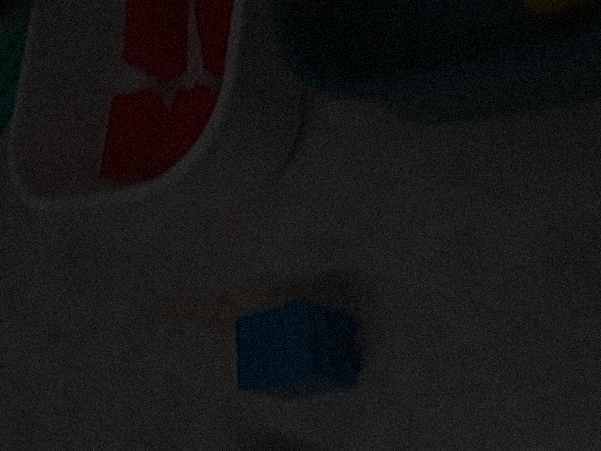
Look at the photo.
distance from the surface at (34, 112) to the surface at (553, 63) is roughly 28.5 centimeters
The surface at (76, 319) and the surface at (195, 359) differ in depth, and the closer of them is the surface at (195, 359).
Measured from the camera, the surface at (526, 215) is 32.2 centimeters away.
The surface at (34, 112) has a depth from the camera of 44.2 centimeters.
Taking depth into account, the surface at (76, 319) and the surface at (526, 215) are 26.3 centimeters apart.
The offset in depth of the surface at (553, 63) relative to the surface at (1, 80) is -27.5 centimeters.
